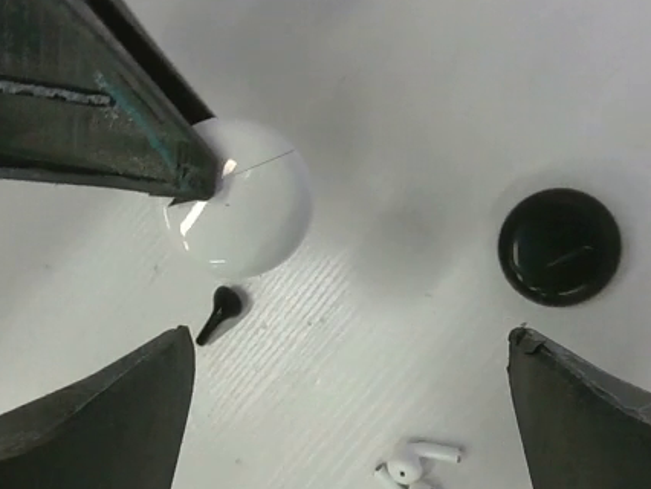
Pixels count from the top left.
**Once the picture is rotated 180 degrees, which would have the larger top-origin y pixel value, the black round disc or the earbud at (407, 469)?**
the black round disc

**If the gripper pulled the black round disc sideways toward itself, which way would the black round disc slide, right or left, from the camera's view?**
left

**Would a small rightward step of the gripper, as seen by the wrist camera, shrink its side-to-side gap to the black round disc?**
yes

**With y growing downward, would a filter keeping objects whose y is smaller than the y of the black round disc keep the earbud at (407, 469)?**
no

